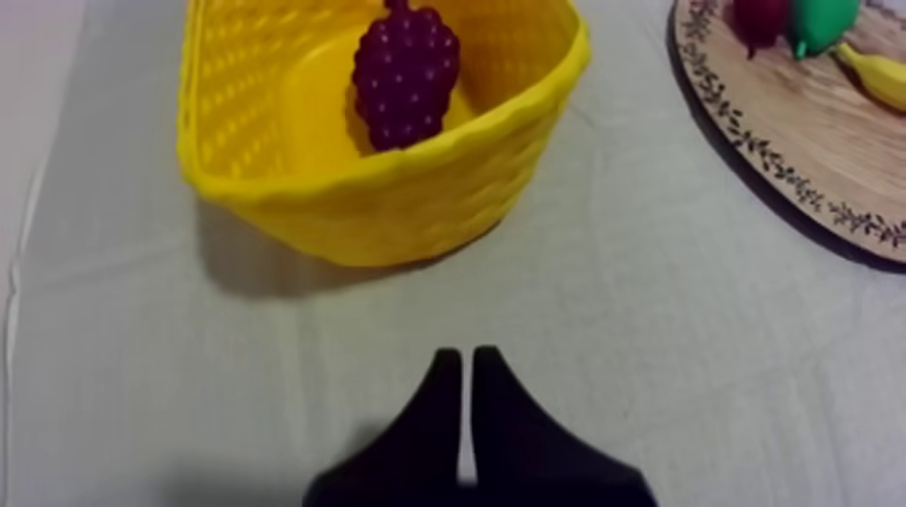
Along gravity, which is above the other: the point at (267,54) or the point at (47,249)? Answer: The point at (267,54).
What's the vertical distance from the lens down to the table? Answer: 10.5 inches.
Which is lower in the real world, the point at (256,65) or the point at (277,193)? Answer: The point at (256,65).
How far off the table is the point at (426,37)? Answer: 2.1 inches.
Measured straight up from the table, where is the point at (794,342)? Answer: 0.0 inches.
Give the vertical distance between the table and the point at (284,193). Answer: 4.4 inches.
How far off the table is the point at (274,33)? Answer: 1.7 inches.
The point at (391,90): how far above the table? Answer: 1.8 inches.
